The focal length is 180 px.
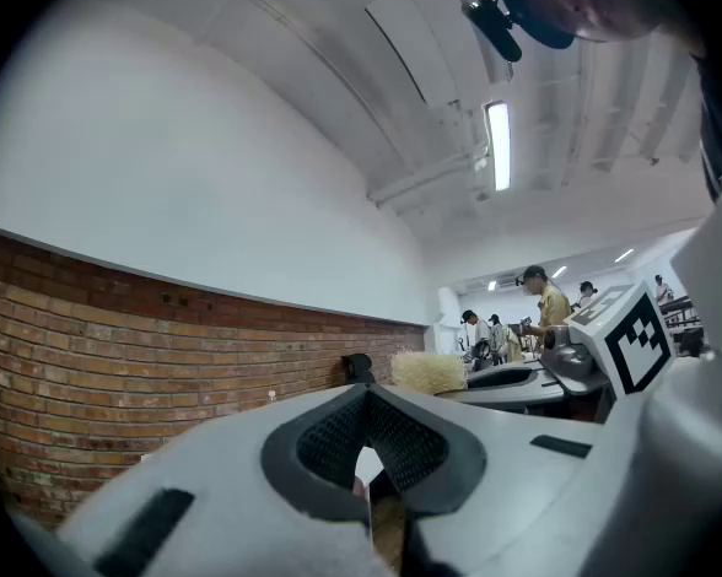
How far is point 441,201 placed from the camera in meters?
2.58

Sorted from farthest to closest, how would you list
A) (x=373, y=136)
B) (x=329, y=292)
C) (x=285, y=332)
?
(x=373, y=136), (x=329, y=292), (x=285, y=332)

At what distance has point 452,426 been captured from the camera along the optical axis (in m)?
0.06

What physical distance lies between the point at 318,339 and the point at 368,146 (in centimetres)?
201.9

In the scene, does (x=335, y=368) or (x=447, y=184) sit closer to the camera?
(x=335, y=368)

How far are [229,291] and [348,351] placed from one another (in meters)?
1.00

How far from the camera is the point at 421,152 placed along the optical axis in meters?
1.87

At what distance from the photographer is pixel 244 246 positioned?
782mm

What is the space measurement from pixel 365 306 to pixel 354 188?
1.23 meters

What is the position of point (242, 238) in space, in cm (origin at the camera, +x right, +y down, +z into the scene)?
(-55.1, -23.5, 77.5)

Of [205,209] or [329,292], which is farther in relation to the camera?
[329,292]

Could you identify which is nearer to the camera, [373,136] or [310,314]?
[310,314]

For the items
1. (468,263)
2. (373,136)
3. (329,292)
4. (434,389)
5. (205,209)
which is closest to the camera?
(434,389)

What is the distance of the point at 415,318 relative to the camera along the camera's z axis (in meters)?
2.47

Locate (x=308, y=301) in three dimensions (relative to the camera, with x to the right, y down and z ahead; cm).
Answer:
(-29.7, 7.3, 103.8)

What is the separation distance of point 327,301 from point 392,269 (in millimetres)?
1175

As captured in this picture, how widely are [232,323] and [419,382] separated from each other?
3.059 ft

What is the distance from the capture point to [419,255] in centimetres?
336.8

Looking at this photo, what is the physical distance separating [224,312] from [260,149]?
98.0 centimetres

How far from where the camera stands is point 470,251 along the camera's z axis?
3.00 m

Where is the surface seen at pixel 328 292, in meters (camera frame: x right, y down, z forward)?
(-0.210, 0.027, 1.188)

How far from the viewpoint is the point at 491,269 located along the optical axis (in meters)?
2.76

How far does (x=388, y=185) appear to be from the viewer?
6.254 ft
